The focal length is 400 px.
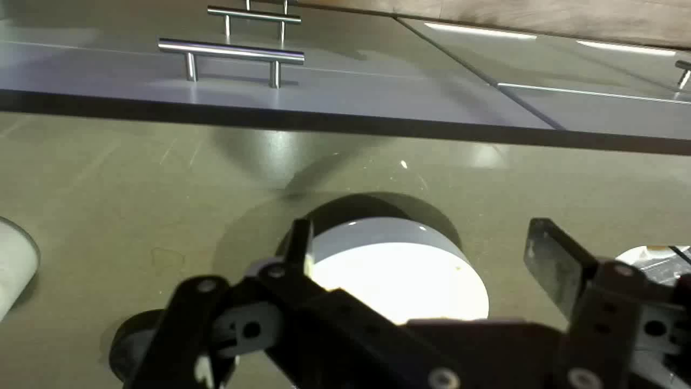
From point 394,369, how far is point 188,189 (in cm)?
25.2

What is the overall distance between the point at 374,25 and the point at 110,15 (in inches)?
18.79

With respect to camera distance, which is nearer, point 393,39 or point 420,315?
point 420,315

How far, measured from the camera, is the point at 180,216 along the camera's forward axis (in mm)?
299

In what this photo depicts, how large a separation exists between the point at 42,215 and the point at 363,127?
0.239 meters

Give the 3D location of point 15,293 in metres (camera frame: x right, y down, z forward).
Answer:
(-0.233, 0.069, 0.278)

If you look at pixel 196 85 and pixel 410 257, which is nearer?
pixel 410 257

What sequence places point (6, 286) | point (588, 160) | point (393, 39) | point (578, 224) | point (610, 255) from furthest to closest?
1. point (393, 39)
2. point (610, 255)
3. point (578, 224)
4. point (588, 160)
5. point (6, 286)

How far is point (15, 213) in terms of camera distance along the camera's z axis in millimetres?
281

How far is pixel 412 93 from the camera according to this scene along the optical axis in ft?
1.379

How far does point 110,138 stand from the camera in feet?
0.861

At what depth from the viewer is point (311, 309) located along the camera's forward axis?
0.092m

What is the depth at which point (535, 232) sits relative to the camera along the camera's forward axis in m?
0.154

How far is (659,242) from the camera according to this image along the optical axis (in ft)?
1.226

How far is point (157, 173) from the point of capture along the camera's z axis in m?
0.279

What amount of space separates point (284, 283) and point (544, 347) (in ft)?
0.216

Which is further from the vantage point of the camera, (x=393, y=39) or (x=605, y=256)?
(x=393, y=39)

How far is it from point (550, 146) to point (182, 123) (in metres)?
0.271

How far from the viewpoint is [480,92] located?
1.493 ft

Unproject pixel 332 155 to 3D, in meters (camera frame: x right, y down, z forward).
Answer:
(-0.012, -0.029, 0.288)

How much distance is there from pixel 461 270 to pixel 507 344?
0.201 m

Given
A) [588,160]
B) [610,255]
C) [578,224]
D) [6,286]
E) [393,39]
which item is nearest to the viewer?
[6,286]

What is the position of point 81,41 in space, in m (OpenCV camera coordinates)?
(-0.292, -0.169, 0.434)
